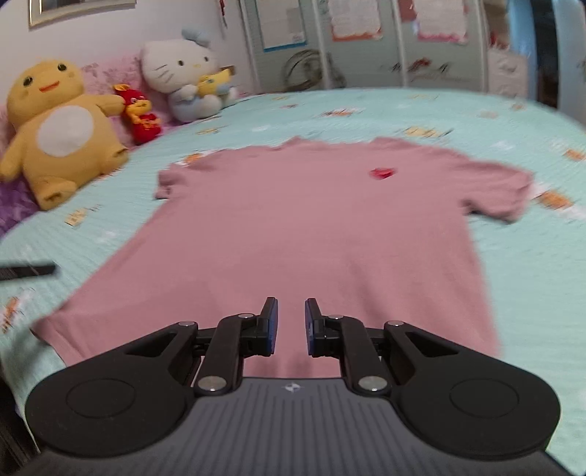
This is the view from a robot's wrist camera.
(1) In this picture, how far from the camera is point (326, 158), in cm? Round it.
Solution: Around 43 centimetres.
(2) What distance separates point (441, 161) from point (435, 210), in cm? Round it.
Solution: Around 14 centimetres.
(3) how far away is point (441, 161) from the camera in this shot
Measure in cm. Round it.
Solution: Close to 35 centimetres.
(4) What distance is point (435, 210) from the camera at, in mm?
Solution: Point (435, 210) sits about 258 millimetres away.
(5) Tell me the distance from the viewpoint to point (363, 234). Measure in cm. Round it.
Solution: The depth is 25 centimetres.
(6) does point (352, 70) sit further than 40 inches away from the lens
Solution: Yes
